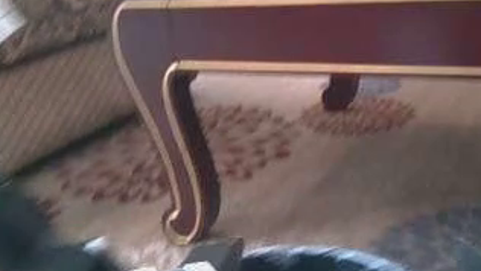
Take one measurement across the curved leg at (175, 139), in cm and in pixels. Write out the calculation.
True span ≈ 38.3 cm
Edge pixels: (138, 7), (202, 234)
Apparent span = √((202 − 138)² + (234 − 7)²) = 236 px
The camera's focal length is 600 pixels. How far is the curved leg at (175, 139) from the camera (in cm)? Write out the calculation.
Depth = focal length × true span ÷ apparent span = 600 × 38.3 ÷ 236 = 97.4 cm
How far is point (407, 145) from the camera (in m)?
1.34
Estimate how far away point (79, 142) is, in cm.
152.2
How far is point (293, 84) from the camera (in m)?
1.86
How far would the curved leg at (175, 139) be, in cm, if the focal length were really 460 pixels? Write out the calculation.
Depth = focal length × true span ÷ apparent span = 460 × 38.3 ÷ 236 = 74.7 cm
